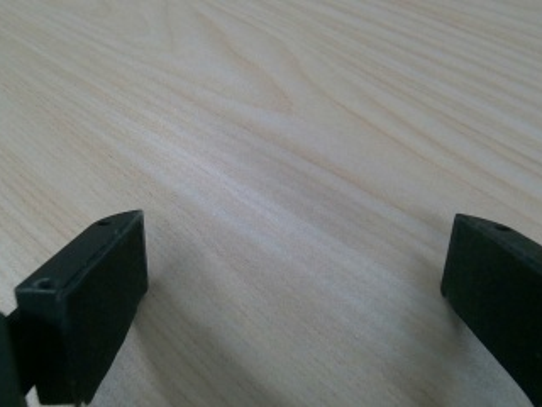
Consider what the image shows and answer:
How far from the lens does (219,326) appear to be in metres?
0.096

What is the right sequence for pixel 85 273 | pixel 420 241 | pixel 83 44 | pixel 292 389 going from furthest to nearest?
pixel 83 44 → pixel 420 241 → pixel 292 389 → pixel 85 273

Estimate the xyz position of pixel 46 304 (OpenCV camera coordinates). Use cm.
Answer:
(-3.4, 1.5, 5.5)

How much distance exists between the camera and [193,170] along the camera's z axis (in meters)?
0.120

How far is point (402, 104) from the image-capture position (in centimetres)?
13.7

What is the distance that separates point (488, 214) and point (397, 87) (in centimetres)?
5.7

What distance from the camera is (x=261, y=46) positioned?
5.90 inches

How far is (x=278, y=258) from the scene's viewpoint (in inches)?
4.18

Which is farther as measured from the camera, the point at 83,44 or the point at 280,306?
the point at 83,44

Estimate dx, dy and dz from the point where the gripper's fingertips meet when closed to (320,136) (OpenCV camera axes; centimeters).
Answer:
(1.2, -3.0, 1.5)

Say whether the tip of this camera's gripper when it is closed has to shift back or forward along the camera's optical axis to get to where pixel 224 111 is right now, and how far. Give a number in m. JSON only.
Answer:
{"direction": "forward", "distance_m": 0.020}

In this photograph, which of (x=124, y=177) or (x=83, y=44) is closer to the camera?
(x=124, y=177)

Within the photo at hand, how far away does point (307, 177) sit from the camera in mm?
120

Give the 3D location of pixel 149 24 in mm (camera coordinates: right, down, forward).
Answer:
(-52, -76, 155)

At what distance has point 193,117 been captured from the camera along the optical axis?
130mm

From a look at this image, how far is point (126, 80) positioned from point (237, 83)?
0.043m

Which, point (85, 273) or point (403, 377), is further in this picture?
point (403, 377)

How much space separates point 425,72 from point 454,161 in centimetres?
4.3

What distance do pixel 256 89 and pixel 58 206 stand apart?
7.9cm

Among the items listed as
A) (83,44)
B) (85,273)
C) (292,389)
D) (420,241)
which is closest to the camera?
(85,273)

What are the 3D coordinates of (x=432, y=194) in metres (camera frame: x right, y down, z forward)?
(0.051, -0.003, 0.118)

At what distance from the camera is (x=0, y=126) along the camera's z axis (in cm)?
12.6

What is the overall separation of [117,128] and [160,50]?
42 mm

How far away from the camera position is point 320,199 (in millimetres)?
116

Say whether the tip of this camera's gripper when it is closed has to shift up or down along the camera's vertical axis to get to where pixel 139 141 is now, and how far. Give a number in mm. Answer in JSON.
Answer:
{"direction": "up", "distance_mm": 28}

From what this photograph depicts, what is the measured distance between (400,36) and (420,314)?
115 millimetres

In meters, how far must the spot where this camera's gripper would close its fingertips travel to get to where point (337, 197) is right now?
0.018
